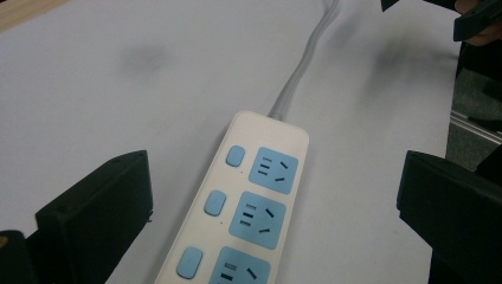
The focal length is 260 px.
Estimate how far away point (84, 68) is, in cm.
28.4
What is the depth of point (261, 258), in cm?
17.1
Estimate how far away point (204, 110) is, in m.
0.27
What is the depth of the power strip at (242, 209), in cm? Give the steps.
Physical size: about 7.0 cm
Opposite edges: (197, 195), (288, 225)
Apparent size = sqrt((288 - 197)^2 + (225 - 195)^2) = 96 px
Depth = focal length * physical size / apparent size = 260 * 7.0 / 96 = 19.0 cm
